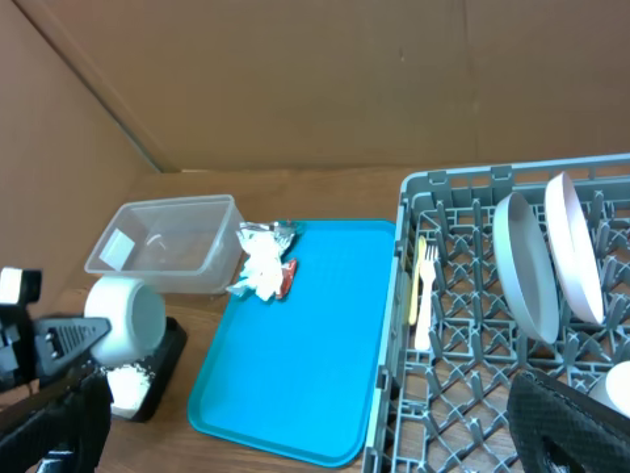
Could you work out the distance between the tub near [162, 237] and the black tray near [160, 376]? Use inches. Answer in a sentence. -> Going straight from the tub near [162, 237] to the black tray near [160, 376] covers 14.7 inches.
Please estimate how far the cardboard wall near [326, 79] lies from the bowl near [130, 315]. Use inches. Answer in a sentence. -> Taking depth into account, the cardboard wall near [326, 79] and the bowl near [130, 315] are 20.2 inches apart.
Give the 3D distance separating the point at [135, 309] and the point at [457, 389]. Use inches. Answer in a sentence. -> The straight-line distance between the point at [135, 309] and the point at [457, 389] is 16.8 inches.
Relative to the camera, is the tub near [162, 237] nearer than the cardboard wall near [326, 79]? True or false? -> false
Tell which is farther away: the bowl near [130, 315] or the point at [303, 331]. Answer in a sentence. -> In terms of distance to the camera, between the bowl near [130, 315] and the point at [303, 331] the larger belongs to the point at [303, 331].
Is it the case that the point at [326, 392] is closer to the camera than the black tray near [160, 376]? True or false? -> true
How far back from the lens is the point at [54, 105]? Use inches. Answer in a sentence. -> From the viewpoint of this photo, the point at [54, 105] is 38.7 inches away.
